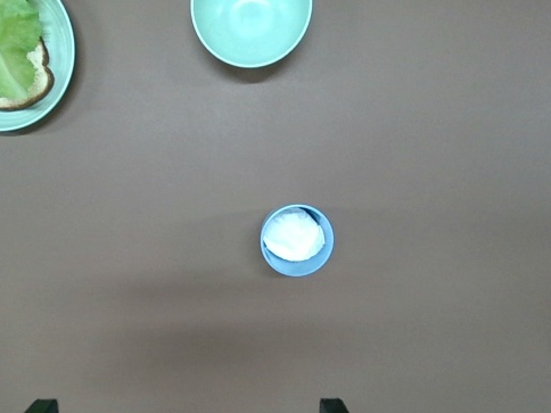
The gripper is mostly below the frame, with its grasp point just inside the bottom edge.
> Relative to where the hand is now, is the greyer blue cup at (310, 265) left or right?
right
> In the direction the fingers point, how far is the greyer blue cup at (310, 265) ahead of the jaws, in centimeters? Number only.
38.9
